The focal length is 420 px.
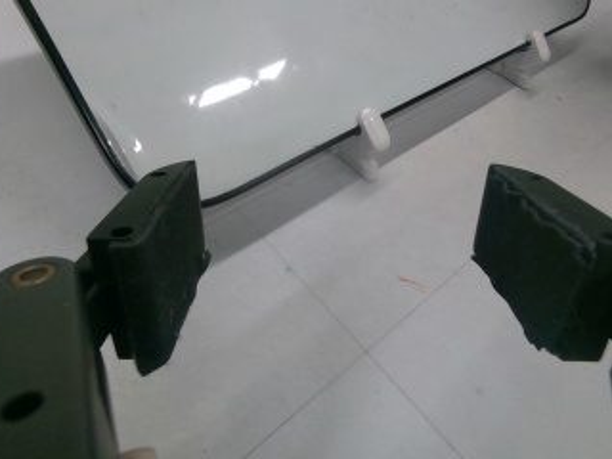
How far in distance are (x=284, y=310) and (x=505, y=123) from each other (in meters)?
0.210

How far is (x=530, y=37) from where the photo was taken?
28.5 cm

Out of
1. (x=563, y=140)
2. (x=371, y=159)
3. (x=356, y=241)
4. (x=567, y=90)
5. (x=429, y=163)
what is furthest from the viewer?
(x=567, y=90)

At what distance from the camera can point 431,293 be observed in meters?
0.194

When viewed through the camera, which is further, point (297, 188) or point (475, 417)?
point (297, 188)

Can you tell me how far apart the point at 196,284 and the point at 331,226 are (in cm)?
11.4

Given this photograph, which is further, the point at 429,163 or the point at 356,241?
the point at 429,163

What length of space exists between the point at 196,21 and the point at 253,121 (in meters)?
0.045

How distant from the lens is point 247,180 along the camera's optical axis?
0.178 metres

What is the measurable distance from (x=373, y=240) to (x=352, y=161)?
4.9 centimetres

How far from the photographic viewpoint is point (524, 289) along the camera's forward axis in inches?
3.57

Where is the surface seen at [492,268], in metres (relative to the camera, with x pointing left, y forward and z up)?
(-0.047, 0.103, -0.010)

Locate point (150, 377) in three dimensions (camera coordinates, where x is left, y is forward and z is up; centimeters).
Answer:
(5.8, 15.6, -5.6)

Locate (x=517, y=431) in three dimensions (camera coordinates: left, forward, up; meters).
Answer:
(-0.083, 0.160, -0.079)

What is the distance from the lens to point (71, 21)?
146 mm

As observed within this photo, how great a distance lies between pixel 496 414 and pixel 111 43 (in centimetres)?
20.5

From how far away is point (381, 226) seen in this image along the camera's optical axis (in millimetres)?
214

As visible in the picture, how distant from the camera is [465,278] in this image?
20.1cm

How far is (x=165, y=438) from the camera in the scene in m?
0.144

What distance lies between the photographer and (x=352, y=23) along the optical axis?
20.8cm

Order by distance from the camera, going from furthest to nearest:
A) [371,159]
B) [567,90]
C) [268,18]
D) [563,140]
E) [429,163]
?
[567,90]
[563,140]
[429,163]
[371,159]
[268,18]

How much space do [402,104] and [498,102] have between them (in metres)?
0.115
